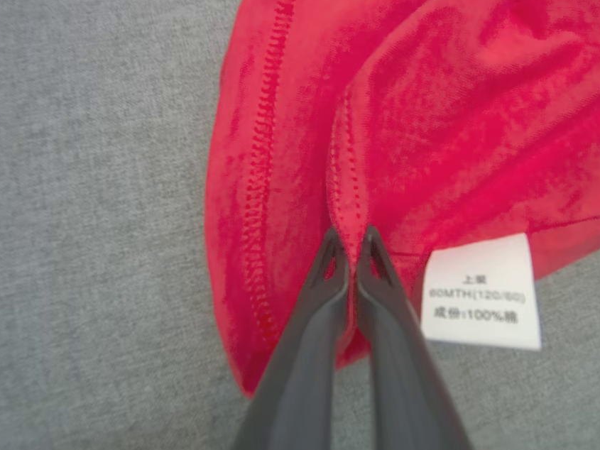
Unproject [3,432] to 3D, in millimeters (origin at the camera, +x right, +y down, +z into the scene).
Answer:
(-80, 56, 99)

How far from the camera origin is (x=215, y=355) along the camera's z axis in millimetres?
105

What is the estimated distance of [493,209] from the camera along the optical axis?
0.11 metres

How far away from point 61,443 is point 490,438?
126 millimetres

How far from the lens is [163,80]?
0.12 metres

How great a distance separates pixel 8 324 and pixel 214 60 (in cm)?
10.2

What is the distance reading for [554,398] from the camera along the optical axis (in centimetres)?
10.7

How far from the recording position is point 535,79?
0.386 ft

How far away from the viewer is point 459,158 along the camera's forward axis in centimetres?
11.5

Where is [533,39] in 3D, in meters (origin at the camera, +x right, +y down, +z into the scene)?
(0.089, -0.071, 0.119)

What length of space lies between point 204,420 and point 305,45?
4.85 inches

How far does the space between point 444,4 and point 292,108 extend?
6.4 centimetres

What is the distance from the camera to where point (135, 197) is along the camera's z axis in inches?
4.41

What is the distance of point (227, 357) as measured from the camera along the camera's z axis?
105 mm

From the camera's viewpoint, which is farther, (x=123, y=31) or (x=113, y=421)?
(x=123, y=31)
